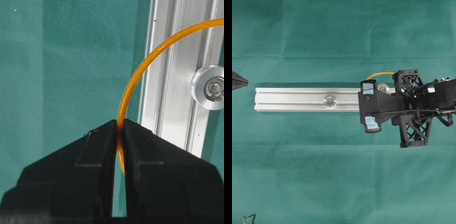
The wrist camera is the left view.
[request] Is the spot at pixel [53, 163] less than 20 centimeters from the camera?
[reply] yes
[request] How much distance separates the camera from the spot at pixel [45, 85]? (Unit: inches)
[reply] The camera is 11.1 inches from the spot at pixel [45, 85].
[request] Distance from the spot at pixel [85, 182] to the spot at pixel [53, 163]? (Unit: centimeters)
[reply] Just about 1.7 centimeters.
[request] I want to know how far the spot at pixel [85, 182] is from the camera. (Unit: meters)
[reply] Maybe 0.076 meters.
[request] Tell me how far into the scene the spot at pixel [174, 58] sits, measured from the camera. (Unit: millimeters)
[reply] Estimated at 248 millimeters.
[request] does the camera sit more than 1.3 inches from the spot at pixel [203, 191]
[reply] yes
